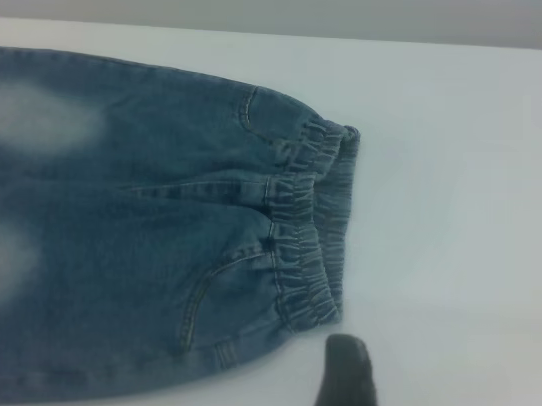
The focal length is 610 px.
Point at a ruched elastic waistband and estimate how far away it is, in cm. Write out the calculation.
Position in the image: (307, 229)
Edges: (273, 220), (345, 227)
Size in pixels = √((345 - 273)² + (227 - 220)²) = 72 px
Actual size ≈ 6.4 cm
Depth = focal length · actual size / size in pixels = 610 · 6.4 / 72 = 54.2 cm
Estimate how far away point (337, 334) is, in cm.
47.0
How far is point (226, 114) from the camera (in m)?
0.62
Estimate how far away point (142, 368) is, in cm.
44.7
